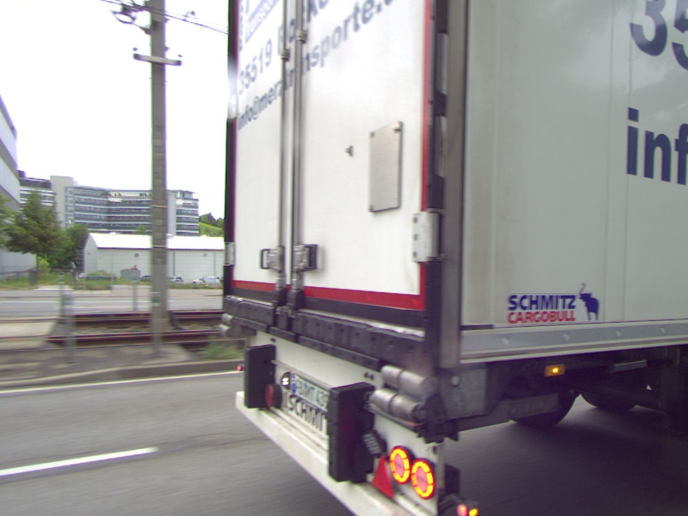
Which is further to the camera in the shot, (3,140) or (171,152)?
(3,140)

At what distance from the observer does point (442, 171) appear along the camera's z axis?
4.98 ft

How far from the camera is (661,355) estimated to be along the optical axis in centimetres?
204

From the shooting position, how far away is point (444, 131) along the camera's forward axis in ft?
5.07

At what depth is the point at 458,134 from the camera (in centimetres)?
157

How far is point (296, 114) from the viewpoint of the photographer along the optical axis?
1.28 meters

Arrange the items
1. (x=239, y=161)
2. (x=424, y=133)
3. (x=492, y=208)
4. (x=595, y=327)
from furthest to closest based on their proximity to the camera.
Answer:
(x=595, y=327) > (x=492, y=208) > (x=424, y=133) > (x=239, y=161)

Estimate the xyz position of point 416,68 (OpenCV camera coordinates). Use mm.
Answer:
(211, -524, 1452)

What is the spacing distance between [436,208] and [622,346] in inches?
41.8

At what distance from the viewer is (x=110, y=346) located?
8.28 m

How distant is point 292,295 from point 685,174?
2.00m

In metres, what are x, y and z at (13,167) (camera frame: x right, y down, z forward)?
(-34.18, -9.00, 54.33)

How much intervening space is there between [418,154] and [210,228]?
2.15 ft

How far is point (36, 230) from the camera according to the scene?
35167mm

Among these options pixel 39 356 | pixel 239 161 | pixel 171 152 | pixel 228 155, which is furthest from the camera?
pixel 39 356

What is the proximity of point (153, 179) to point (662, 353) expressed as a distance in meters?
2.22

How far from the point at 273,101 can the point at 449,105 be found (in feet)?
1.92

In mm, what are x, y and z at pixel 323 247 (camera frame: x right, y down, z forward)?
(-50, -26, 1259)

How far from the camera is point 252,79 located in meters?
1.29

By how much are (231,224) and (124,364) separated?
695cm

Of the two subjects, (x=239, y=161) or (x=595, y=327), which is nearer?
(x=239, y=161)

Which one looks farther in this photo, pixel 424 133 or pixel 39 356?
pixel 39 356

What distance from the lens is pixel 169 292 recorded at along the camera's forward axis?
1.19 metres
